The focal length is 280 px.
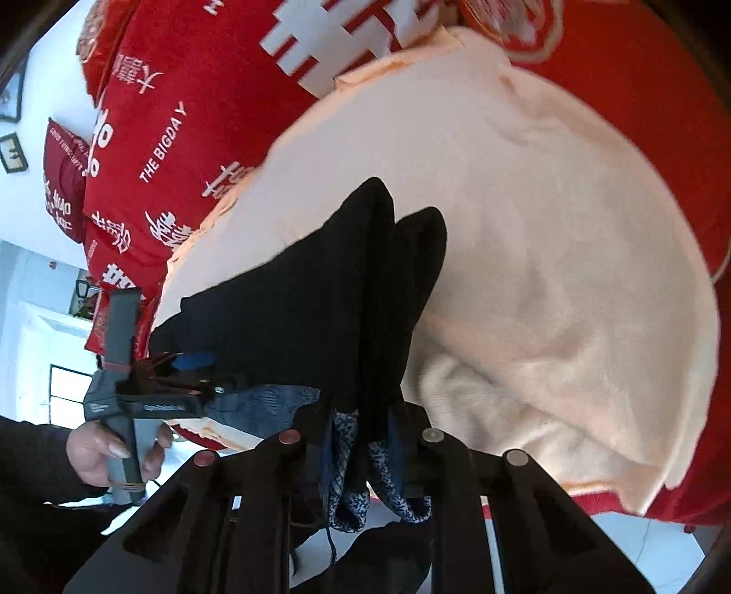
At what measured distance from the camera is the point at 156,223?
2.184 feet

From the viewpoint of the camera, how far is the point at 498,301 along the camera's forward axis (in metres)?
0.126

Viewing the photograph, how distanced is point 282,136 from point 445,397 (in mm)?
495

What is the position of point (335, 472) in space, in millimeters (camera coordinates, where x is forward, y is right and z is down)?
(87, -9, 57)

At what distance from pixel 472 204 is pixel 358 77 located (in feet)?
1.043

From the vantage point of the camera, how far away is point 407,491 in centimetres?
6.4

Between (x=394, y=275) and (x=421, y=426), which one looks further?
(x=394, y=275)

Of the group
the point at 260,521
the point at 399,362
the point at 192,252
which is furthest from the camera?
the point at 192,252

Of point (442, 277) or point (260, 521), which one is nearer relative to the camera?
point (260, 521)

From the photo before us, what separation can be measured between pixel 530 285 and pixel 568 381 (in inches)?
1.90

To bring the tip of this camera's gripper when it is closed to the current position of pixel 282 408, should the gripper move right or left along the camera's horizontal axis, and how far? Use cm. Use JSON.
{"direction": "left", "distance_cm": 6.3}

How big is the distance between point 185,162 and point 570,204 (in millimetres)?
689

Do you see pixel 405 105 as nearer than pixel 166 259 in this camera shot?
Yes

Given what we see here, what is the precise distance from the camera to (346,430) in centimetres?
9.7

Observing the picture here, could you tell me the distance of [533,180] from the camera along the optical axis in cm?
12.2

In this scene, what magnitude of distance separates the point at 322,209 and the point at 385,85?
0.193 metres

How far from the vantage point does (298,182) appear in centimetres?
32.6

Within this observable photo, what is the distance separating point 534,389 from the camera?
0.344 ft

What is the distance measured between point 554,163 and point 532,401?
0.410 ft

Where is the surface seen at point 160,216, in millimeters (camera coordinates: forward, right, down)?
(639, -593, -275)

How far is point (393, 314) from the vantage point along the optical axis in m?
0.119

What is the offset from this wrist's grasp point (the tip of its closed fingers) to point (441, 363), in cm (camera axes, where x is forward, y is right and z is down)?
(1.1, 4.0, -0.9)

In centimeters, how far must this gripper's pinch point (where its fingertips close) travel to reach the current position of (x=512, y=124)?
18.7

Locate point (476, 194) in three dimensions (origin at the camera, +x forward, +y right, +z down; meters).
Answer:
(0.148, 0.068, -0.068)

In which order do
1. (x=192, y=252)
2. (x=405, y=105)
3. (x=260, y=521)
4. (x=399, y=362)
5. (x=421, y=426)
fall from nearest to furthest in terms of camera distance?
(x=260, y=521), (x=421, y=426), (x=399, y=362), (x=405, y=105), (x=192, y=252)

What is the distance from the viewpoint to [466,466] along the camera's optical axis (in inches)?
2.45

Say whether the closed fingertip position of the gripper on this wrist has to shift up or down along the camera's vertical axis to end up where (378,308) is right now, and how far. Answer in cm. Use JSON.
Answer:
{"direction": "up", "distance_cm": 3.7}
